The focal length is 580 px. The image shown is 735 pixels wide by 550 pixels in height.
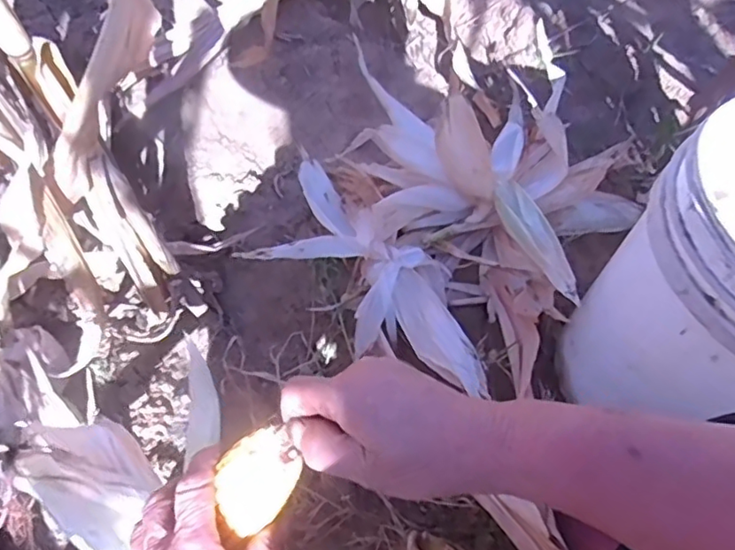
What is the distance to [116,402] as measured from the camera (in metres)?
0.799

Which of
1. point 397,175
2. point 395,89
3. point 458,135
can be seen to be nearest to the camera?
point 458,135

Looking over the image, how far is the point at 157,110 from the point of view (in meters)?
1.065

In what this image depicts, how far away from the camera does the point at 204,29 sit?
42.82 inches

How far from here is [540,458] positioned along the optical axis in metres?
0.293

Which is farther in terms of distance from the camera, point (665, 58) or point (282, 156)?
point (665, 58)

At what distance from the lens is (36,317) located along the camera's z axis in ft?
2.890

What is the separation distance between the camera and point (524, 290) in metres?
0.855

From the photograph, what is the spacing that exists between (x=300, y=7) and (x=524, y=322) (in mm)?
841

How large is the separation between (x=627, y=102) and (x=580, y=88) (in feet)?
0.309

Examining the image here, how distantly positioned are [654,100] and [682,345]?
30.54 inches

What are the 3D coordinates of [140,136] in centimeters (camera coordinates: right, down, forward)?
(-40.6, -24.8, 104.5)

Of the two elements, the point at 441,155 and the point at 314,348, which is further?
the point at 314,348

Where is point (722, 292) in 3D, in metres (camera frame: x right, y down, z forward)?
(0.297, 0.014, 0.489)

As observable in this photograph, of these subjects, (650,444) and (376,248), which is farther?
(376,248)

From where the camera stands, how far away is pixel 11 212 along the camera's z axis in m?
0.625

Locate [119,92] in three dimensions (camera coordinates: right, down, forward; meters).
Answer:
(-0.457, -0.336, 1.075)

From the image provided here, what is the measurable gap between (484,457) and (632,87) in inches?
42.92

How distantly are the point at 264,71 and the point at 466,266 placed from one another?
59.6cm

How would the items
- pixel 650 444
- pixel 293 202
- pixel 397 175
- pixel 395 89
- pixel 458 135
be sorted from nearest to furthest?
1. pixel 650 444
2. pixel 458 135
3. pixel 397 175
4. pixel 293 202
5. pixel 395 89

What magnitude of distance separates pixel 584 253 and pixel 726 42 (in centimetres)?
66.4

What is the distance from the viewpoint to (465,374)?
2.443 ft

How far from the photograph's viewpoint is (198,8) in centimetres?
127.2
